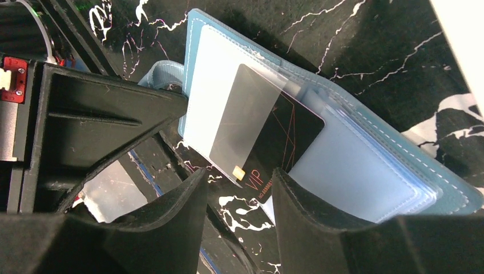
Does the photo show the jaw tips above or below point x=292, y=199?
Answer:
above
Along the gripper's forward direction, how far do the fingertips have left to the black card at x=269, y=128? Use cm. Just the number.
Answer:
1.2
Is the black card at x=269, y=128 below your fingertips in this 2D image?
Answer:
no
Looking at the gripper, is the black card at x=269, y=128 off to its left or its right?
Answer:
right
